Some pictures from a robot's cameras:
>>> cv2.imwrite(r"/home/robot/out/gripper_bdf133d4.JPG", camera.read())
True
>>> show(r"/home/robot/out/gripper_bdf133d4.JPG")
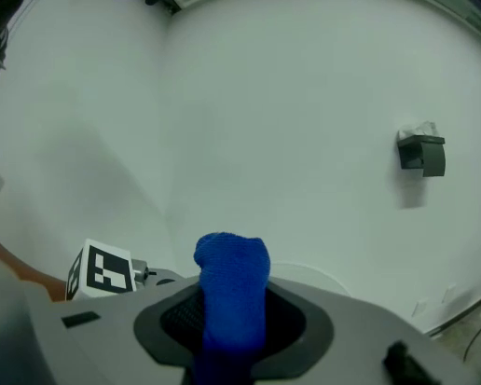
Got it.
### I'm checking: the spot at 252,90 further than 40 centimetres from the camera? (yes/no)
yes

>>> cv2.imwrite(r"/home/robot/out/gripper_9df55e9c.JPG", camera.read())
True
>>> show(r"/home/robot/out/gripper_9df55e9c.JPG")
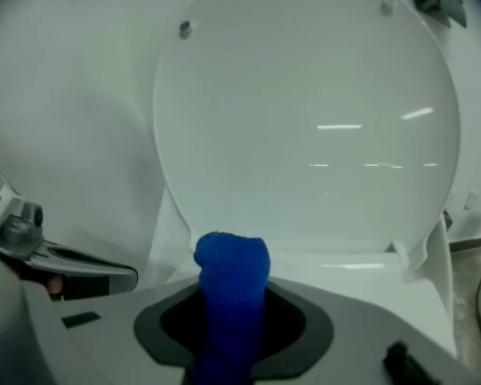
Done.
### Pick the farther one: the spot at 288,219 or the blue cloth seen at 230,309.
The spot at 288,219, it's more distant.

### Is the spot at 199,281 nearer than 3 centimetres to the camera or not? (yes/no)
no

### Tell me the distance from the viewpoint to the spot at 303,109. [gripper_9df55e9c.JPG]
Depth: 12.4 centimetres.

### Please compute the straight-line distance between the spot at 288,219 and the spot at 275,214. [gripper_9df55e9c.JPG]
Roughly 1.6 centimetres in a straight line.

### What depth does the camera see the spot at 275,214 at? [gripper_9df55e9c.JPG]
About 15.5 centimetres.

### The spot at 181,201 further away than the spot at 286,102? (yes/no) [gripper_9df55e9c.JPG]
yes

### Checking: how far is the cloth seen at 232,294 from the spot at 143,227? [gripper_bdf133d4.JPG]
The distance is about 65.8 centimetres.

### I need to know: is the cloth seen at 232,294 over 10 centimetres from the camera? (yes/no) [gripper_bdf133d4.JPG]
no

